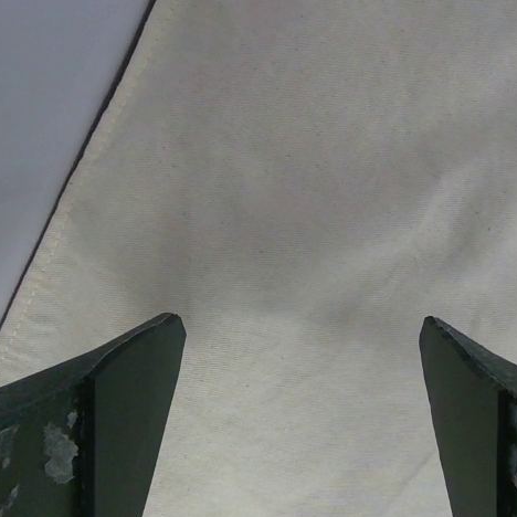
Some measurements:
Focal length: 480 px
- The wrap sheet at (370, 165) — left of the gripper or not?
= no
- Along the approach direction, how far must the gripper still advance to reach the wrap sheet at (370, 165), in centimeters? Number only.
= 4.9
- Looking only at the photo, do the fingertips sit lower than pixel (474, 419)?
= no
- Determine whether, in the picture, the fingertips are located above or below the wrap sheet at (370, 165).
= below
